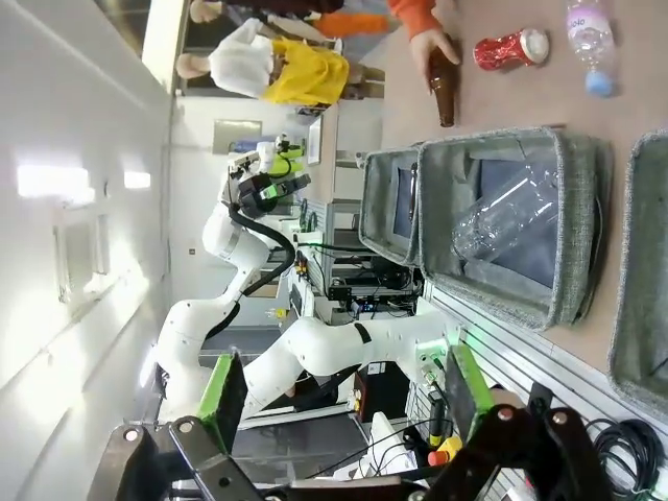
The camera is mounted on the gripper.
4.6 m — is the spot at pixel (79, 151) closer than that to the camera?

yes

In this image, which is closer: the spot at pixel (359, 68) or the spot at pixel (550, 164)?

the spot at pixel (550, 164)

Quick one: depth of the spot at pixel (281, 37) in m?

2.18 m

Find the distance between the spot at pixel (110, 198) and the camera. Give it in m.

3.08 m

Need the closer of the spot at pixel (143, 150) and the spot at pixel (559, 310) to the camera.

the spot at pixel (559, 310)

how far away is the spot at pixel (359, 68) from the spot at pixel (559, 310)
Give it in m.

2.50 m

